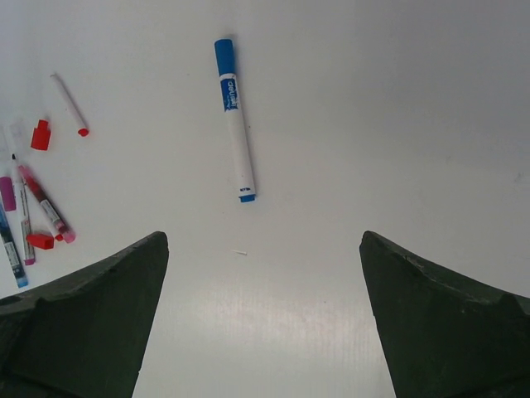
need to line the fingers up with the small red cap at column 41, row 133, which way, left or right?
Left, that's it.

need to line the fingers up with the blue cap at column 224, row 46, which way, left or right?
Left, that's it.

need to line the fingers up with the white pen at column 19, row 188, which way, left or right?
Left, that's it.

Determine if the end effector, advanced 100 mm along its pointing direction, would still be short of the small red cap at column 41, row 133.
yes

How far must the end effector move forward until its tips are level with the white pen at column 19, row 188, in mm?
174 mm.

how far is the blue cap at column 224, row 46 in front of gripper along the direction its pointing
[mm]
It's 201 mm.

